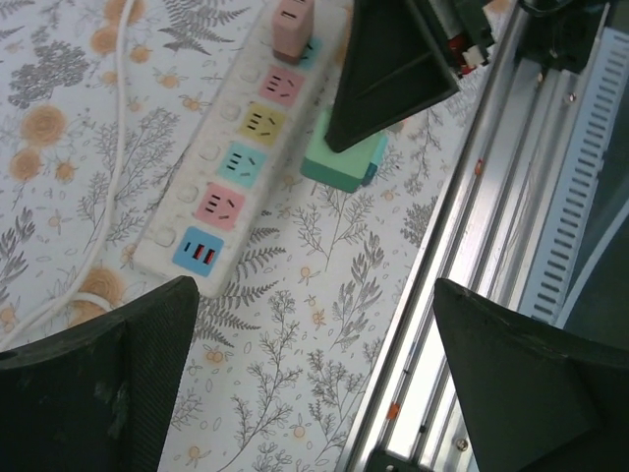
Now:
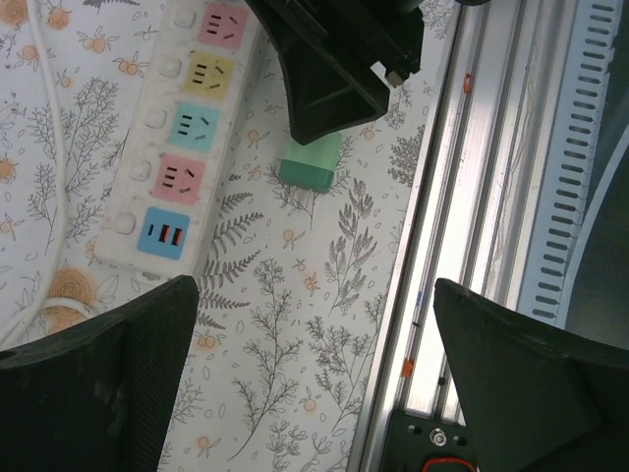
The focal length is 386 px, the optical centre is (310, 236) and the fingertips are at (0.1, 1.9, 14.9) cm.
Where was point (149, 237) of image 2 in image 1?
[184, 253]
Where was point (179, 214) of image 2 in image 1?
[214, 237]
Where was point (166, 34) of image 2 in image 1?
[232, 85]
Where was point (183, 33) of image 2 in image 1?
[246, 86]
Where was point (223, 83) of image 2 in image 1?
[273, 132]
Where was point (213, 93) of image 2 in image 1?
[263, 140]
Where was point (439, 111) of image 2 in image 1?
[451, 187]
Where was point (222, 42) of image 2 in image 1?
[278, 99]
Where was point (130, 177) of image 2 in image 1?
[177, 197]
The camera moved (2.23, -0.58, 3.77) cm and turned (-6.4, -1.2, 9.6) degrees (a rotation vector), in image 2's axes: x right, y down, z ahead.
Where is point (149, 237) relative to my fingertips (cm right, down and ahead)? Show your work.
In image 1: (184, 253)
Lens distortion: small
Corrected for the turn = (184, 253) rotated by (6.4, 1.2, -9.6) degrees = (194, 230)
Parallax in x = 194 − 149 = 45 px
Pixels from centre = 194 − 310 = -116 px
Depth = (focal length × move right − pixels from centre × move ahead) / parallax = (386 × 2.23 − (-116) × 3.77) / 45 = (860.78 − (-437.32)) / 45 = 1298.1 / 45 = 28.8 cm
Right of the camera = (x − centre x) × depth / focal length = (149 − 310) × 28.8 / 386 = -12.0 cm
Down from the camera = (y − centre y) × depth / focal length = (237 − 236) × 28.8 / 386 = 0.1 cm
Offset = (right, down, depth) − fingertips = (-12.0, 0.1, 28.8) − (0.1, 1.9, 14.9) = (-12.1, -1.8, 13.9) cm
Would closing now pinch that exact spot? no
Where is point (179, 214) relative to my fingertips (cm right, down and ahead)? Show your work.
In image 1: (214, 237)
Lens distortion: small
Corrected for the turn = (214, 237) rotated by (6.4, 1.2, -9.6) degrees = (220, 209)
Parallax in x = 220 − 179 = 41 px
Pixels from centre = 220 − 310 = -90 px
Depth = (focal length × move right − pixels from centre × move ahead) / parallax = (386 × 2.23 − (-90) × 3.77) / 41 = (860.78 − (-339.3)) / 41 = 1200.08 / 41 = 29.3 cm
Right of the camera = (x − centre x) × depth / focal length = (179 − 310) × 29.3 / 386 = -9.9 cm
Down from the camera = (y − centre y) × depth / focal length = (214 − 236) × 29.3 / 386 = -1.7 cm
Offset = (right, down, depth) − fingertips = (-9.9, -1.7, 29.3) − (0.1, 1.9, 14.9) = (-10.0, -3.6, 14.4) cm
Would closing now pinch that exact spot? no
